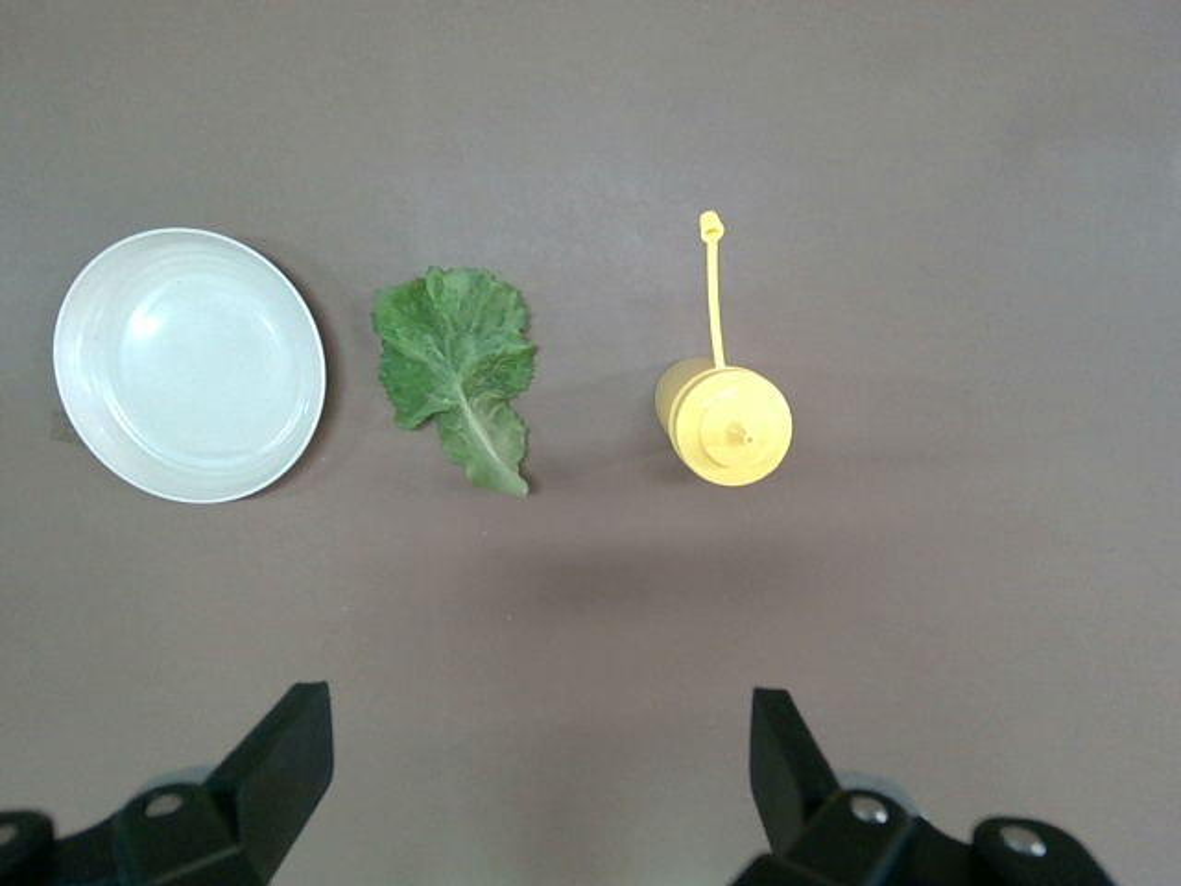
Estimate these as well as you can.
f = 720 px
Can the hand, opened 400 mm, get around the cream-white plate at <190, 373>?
yes

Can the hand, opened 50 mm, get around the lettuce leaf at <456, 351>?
no

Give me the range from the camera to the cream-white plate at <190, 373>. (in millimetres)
535 mm

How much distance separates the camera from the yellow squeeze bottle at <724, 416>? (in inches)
14.4 in

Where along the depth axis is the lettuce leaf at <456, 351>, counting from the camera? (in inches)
20.4 in

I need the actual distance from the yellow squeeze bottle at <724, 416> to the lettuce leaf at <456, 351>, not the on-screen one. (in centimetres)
23.3 cm

